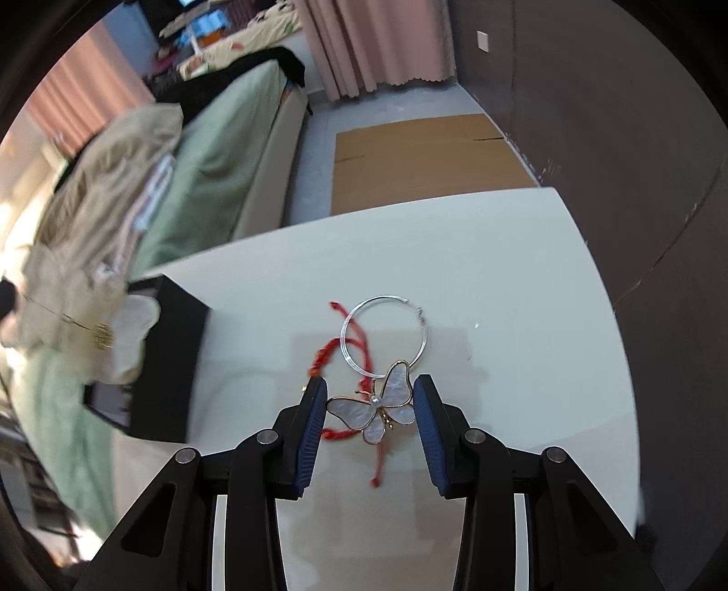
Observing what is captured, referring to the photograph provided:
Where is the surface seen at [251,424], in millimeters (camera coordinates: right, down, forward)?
(-75, 72, 161)

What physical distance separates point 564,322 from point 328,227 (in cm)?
18.0

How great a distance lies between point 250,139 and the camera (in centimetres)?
56.7

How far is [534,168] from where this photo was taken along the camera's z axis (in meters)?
0.697

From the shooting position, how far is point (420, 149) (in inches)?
34.49

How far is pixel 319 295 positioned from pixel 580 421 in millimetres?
183

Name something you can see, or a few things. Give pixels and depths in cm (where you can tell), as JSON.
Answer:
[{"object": "red string bracelet", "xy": [366, 353]}, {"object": "box", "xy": [173, 364], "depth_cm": 16.4}, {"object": "pearly butterfly pendant", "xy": [378, 405], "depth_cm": 14.5}, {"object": "white table", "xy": [501, 273], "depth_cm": 16.1}, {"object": "silver hoop", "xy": [387, 337]}, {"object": "ornament", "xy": [128, 337]}]

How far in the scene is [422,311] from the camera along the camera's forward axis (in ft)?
0.540

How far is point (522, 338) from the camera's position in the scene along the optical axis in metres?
0.142

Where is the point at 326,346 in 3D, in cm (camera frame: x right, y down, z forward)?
(-2.6, 2.0, 16.9)

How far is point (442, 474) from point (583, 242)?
18.3cm

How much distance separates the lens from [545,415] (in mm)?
122

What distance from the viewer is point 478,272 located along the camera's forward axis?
165 mm

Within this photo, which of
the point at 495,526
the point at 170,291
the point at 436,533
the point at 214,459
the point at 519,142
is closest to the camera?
the point at 495,526

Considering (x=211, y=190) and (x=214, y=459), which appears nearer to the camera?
(x=214, y=459)

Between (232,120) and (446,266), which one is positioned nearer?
(446,266)

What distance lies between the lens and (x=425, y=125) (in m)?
0.942

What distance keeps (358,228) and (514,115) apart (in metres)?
0.936
